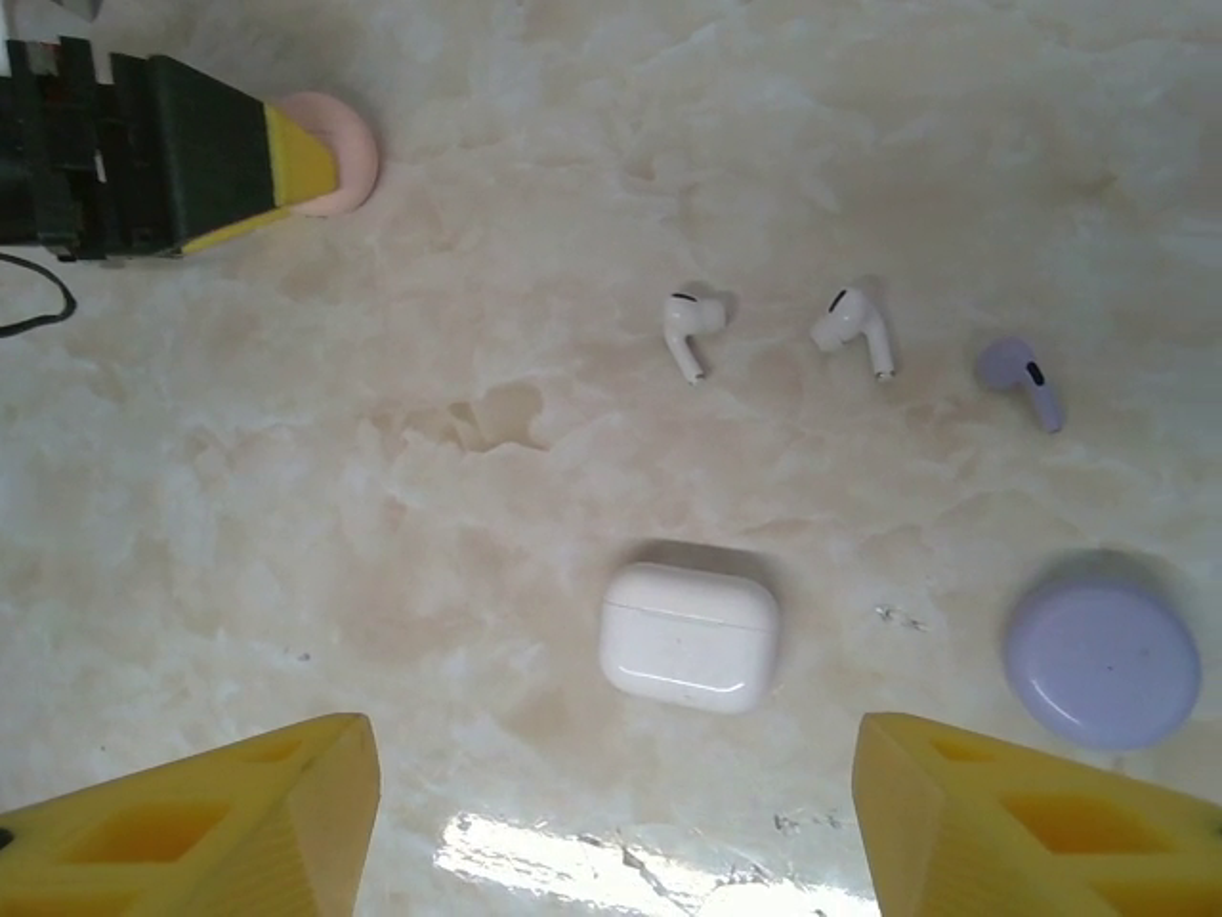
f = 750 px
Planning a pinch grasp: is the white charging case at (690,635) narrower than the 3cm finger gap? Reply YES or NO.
NO
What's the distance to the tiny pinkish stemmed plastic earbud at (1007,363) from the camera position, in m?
~0.234m
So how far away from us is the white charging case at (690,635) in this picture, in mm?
~243mm
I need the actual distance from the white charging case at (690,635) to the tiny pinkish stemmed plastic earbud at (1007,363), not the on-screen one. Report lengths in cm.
~13.1cm
